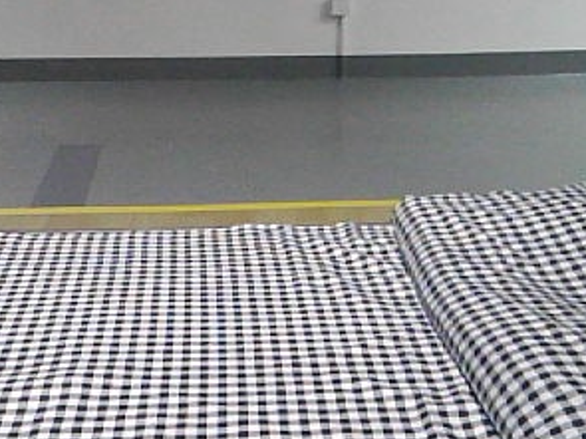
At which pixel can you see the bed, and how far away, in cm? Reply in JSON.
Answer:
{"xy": [0, 374], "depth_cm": 106.8}

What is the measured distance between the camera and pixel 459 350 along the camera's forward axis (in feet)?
3.51

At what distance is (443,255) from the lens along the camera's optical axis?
1257 millimetres

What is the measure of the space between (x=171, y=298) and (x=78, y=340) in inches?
6.06

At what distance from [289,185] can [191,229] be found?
1853mm

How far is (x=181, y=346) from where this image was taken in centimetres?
112.6

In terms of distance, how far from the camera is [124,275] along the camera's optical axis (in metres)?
1.33

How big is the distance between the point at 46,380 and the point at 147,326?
16.2 centimetres

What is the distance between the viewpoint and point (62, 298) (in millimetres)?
1261

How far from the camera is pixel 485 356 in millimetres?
1010

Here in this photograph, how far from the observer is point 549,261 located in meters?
1.21

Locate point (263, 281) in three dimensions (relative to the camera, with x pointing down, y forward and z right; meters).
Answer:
(0.083, 1.305, -0.040)

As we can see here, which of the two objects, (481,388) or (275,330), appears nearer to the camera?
(481,388)

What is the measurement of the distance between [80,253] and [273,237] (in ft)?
0.92

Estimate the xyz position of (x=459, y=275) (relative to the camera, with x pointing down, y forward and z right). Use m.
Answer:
(0.068, 1.192, 0.204)

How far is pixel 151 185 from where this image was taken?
3.40 metres
